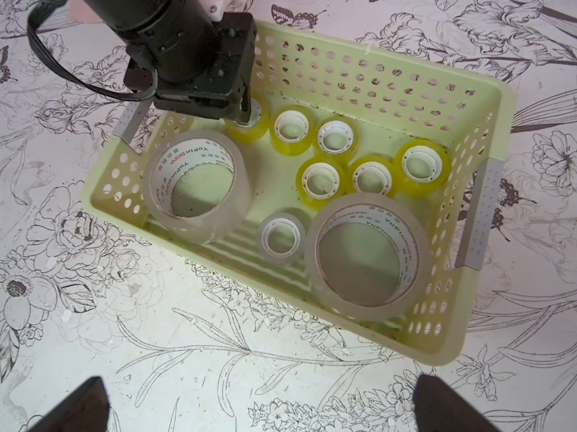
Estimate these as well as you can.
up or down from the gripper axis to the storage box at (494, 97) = up
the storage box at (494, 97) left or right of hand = right
